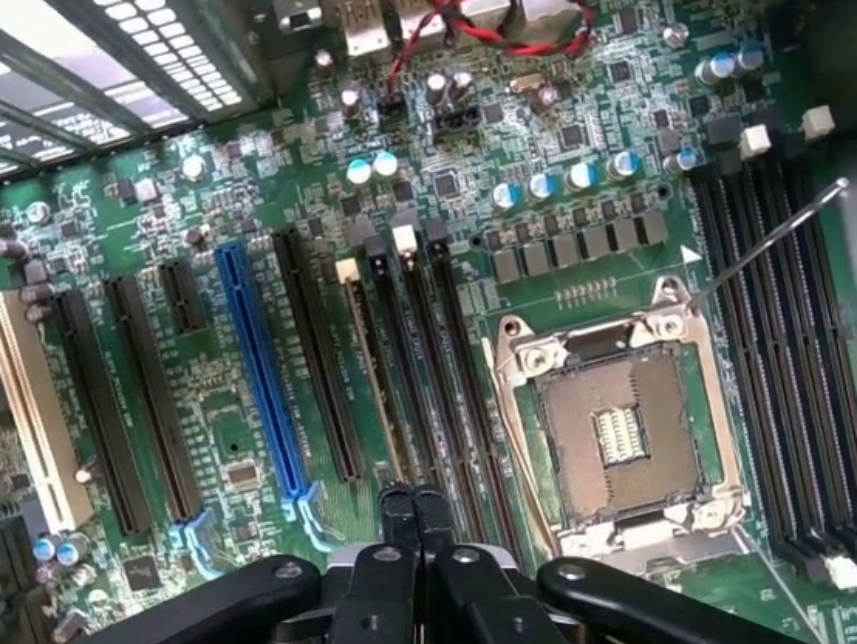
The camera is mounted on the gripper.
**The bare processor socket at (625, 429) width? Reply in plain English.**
Width-wise, the bare processor socket at (625, 429) comes in at 0.08 metres.

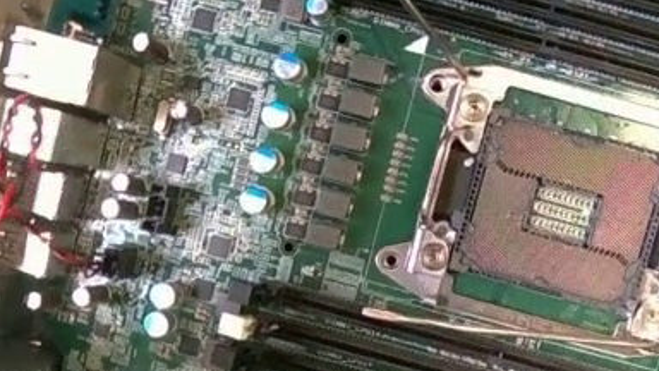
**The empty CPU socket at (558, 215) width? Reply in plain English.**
Width-wise, the empty CPU socket at (558, 215) comes in at 0.06 metres.

